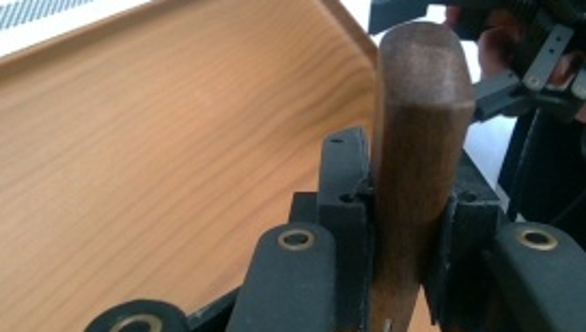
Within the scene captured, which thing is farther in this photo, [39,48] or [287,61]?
[287,61]

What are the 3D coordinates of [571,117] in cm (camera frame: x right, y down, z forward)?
(13.7, -2.4, 21.6)

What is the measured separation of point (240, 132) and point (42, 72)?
95mm

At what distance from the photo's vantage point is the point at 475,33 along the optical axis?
0.286 meters

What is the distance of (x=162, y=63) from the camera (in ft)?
0.815

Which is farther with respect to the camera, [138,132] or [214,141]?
[214,141]

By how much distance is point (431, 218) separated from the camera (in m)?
0.080

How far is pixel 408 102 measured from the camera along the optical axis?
66mm

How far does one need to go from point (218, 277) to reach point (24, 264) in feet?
0.246

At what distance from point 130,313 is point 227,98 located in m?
0.209

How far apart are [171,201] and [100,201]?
0.098 ft

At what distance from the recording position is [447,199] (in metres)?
0.079

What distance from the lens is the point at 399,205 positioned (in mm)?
79

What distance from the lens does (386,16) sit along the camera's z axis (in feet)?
0.836

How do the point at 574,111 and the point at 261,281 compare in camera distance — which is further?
the point at 574,111

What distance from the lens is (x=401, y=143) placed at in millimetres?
71

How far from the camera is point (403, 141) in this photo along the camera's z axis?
7.0 cm

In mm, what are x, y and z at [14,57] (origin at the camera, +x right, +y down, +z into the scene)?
(-109, -43, 194)

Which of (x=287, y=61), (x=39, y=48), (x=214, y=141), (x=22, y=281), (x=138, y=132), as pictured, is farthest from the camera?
(x=287, y=61)

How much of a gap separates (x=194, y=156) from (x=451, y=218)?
0.576 ft

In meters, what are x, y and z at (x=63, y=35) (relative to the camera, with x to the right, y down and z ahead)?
(-0.098, -0.056, 0.211)

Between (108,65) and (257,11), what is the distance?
118mm

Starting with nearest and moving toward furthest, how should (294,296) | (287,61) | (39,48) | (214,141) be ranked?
(294,296), (39,48), (214,141), (287,61)
